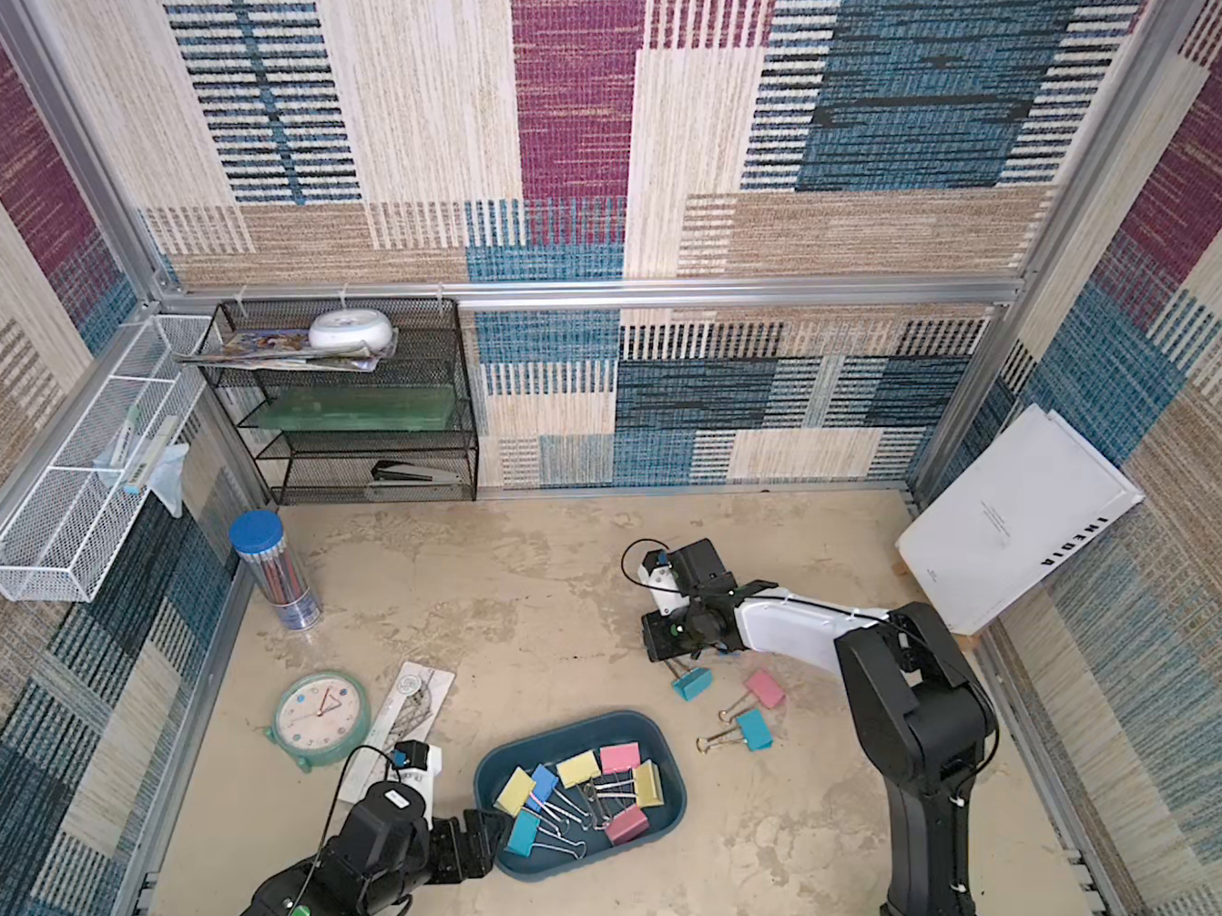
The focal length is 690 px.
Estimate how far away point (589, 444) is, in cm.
119.9
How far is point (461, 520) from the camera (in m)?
1.193
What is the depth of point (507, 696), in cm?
98.0
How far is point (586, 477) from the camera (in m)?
1.248
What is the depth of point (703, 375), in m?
1.098
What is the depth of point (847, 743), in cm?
93.0
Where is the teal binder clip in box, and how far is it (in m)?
(525, 825), 0.846 m
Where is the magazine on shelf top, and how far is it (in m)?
(357, 345), 0.807 m
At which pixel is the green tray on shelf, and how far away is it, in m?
(377, 405), 0.987 m
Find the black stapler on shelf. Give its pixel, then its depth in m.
(383, 469), 1.119 m
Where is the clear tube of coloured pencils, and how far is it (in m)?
(257, 534), 0.929 m
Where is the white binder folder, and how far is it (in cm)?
(1008, 519), 90.3 cm
